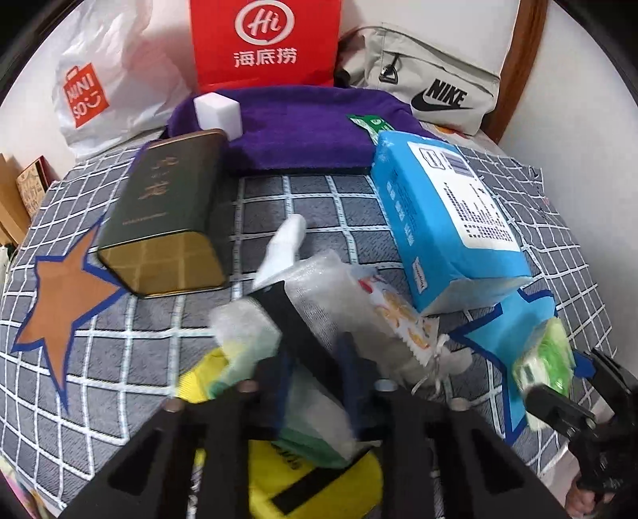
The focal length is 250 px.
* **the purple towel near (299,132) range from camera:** 27.2 cm
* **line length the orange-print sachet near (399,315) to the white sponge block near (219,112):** 26.7 cm
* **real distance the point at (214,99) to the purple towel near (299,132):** 11.7 cm
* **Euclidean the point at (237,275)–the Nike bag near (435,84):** 44.2 cm
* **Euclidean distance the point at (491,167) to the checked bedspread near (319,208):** 34.5 cm
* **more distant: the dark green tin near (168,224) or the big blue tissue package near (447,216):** the big blue tissue package
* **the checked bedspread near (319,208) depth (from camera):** 20.5 cm
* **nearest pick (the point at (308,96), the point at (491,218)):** the point at (491,218)
